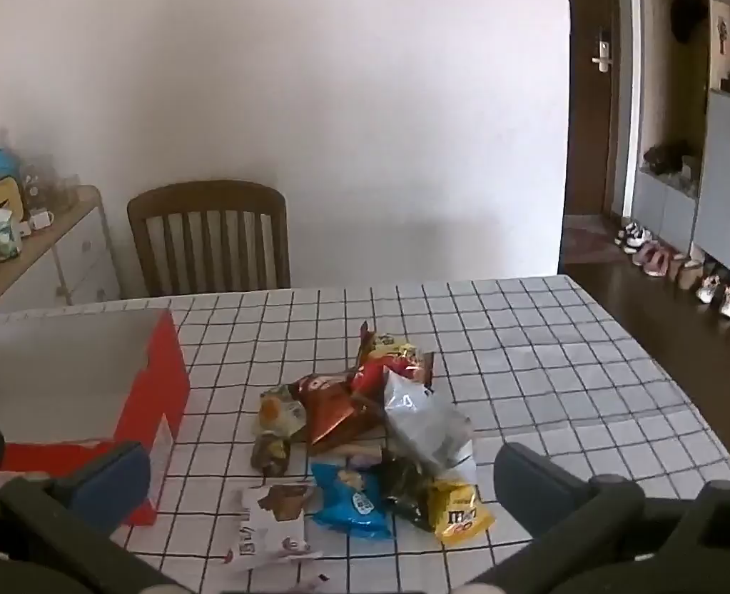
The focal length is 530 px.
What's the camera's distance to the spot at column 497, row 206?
It's 137.8 cm away.

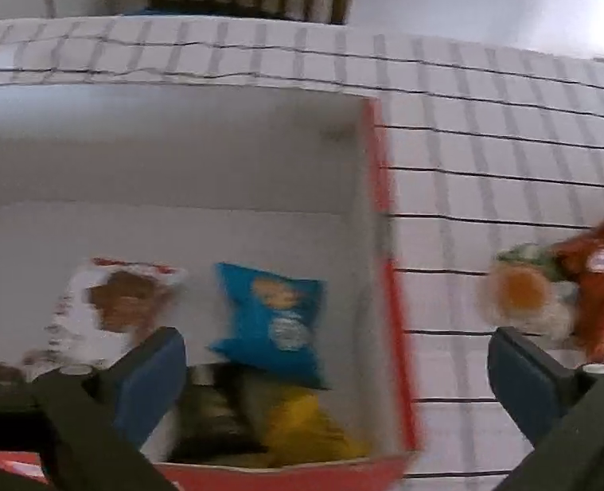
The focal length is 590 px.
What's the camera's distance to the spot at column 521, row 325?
It's 35.2 cm away.

